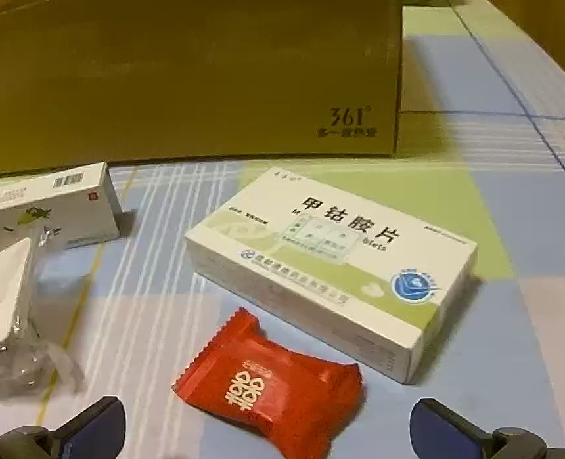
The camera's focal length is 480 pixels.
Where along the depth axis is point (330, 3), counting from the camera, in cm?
The depth is 23.8 cm.
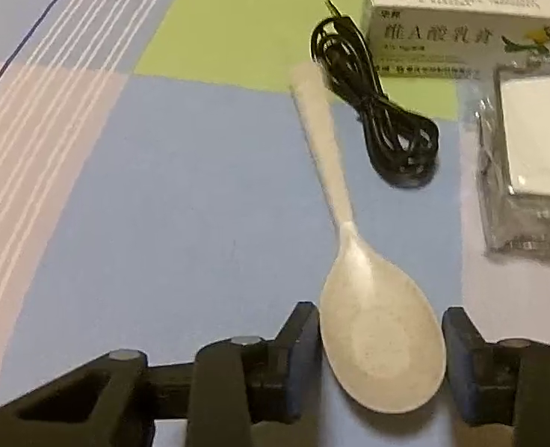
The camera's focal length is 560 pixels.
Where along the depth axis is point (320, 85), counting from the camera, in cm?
The depth is 24.1 cm.
